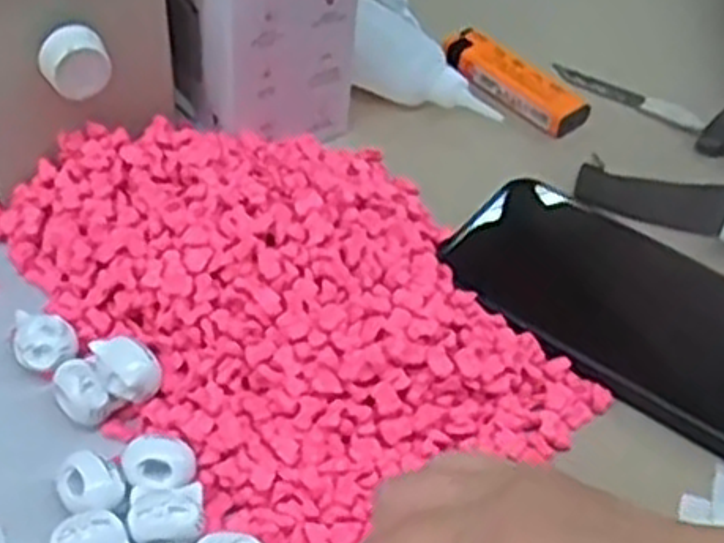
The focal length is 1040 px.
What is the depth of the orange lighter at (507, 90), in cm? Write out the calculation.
Edge pixels: (447, 38), (581, 125)
Physical size ≈ 8.0 cm
Apparent size = sqrt((581 - 447)^2 + (125 - 38)^2) = 160 px
Depth = focal length * physical size / apparent size = 1040 * 8.0 / 160 = 52.0 cm
